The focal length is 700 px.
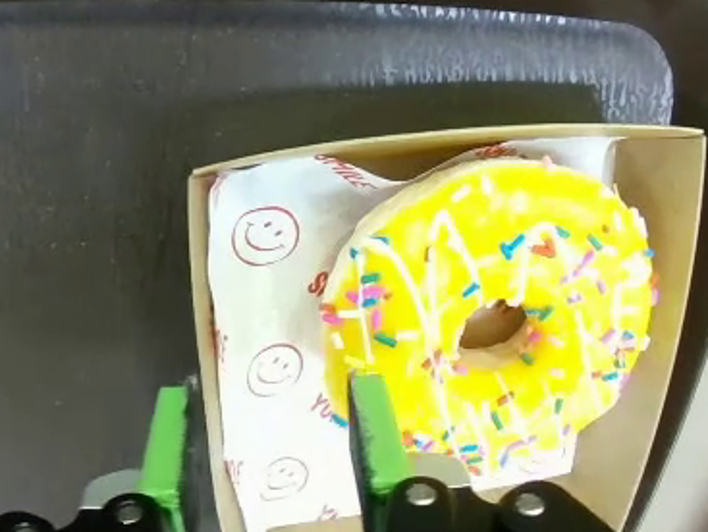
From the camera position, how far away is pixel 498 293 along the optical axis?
0.548 ft

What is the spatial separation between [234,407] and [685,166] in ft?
0.465

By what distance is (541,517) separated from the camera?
9.8 centimetres

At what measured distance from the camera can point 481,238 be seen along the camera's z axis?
0.161 metres

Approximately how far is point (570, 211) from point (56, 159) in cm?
13.5

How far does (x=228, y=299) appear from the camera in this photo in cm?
18.2

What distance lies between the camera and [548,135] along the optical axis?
0.167 m

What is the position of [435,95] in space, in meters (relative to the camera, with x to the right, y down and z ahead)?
(0.023, -0.046, 0.186)

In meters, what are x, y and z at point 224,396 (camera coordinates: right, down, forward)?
(-0.036, 0.037, 0.193)

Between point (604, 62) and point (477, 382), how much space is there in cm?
9.8

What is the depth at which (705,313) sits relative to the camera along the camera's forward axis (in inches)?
7.94

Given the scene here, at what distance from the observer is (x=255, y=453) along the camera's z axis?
0.685 ft

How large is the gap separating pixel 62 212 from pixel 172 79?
49 millimetres

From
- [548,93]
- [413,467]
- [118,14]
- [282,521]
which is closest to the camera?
[413,467]

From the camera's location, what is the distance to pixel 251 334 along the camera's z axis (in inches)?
7.49

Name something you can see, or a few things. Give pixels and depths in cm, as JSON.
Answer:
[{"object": "brown tray", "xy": [12, 218], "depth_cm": 18.1}, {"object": "yellow donut", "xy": [492, 326], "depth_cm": 19.1}, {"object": "liner", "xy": [272, 238], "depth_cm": 17.8}]

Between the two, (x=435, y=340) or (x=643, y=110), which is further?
(x=643, y=110)

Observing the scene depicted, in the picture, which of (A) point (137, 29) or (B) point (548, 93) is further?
(B) point (548, 93)
